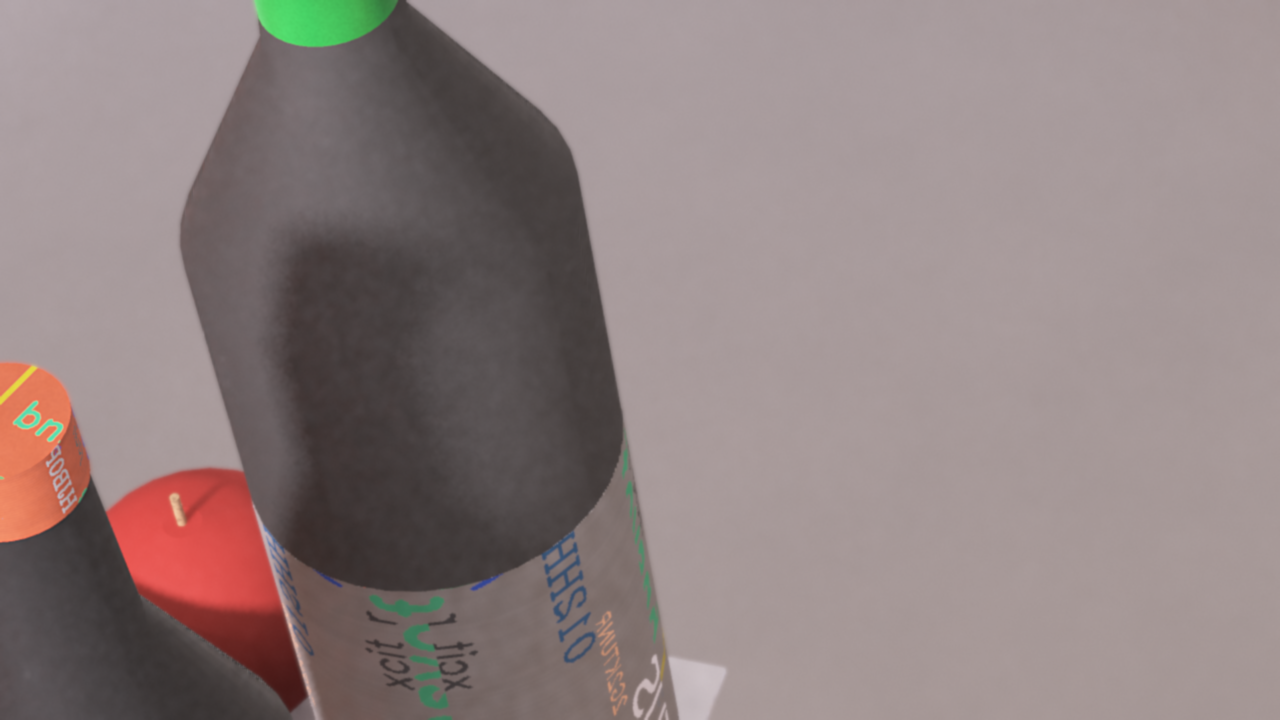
Please report the distance between the lens and the surface at x=582, y=458. I need it in inches.
35.5 inches
Work out how far the surface at x=377, y=218 is from the surface at x=422, y=85. I need it in inches.
1.1 inches
Tell me which of the surface at x=1267, y=288 and the surface at x=113, y=683 sits nearer to the lens.
the surface at x=113, y=683
For this image, is the camera closer to the surface at x=999, y=159 or not, when compared with the surface at x=422, y=85?
no
Judging from the image, how far is the surface at x=582, y=458 from the surface at x=1267, y=288 in inches?
43.7 inches
